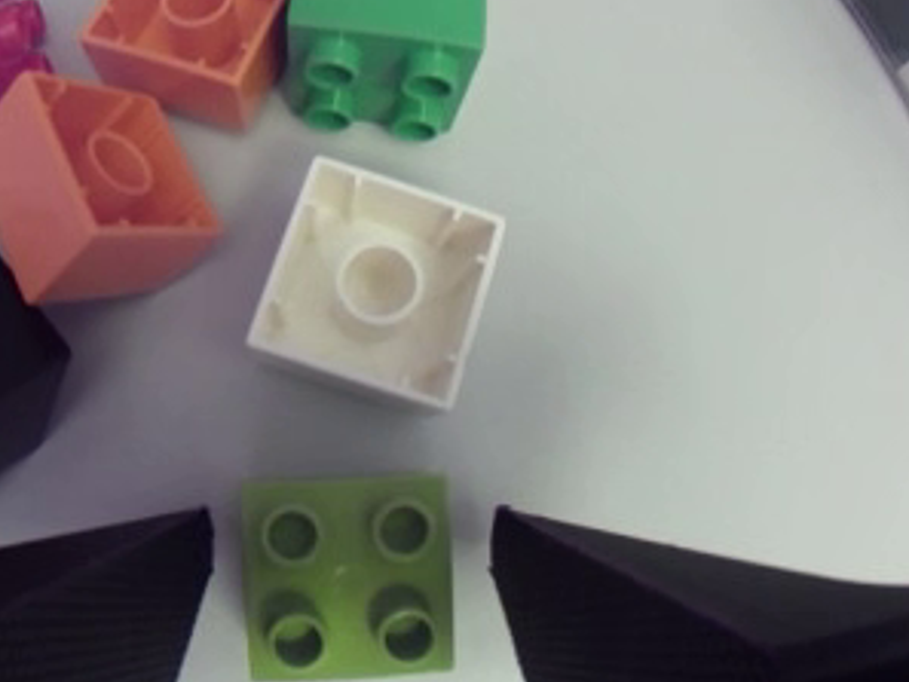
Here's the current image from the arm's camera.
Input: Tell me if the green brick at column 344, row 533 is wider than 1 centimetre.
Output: Yes
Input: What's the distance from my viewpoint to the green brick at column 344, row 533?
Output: 10.0 centimetres
